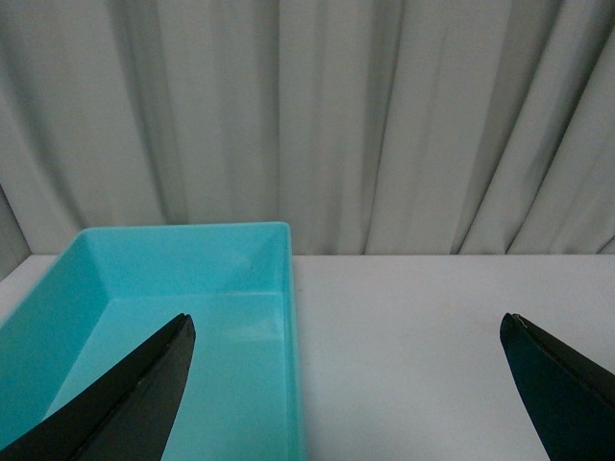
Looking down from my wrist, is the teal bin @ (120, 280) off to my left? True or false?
True.
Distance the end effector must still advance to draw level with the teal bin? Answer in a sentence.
To be level with the teal bin, the gripper must still advance 30.2 centimeters.
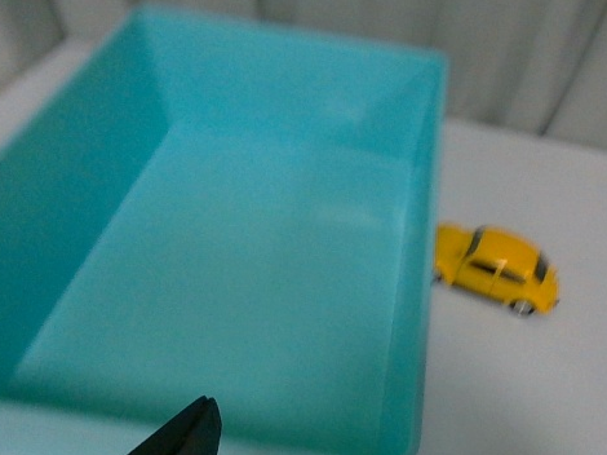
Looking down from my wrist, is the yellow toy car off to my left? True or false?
False.
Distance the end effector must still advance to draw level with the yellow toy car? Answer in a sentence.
To be level with the yellow toy car, the gripper must still advance 24.2 centimeters.
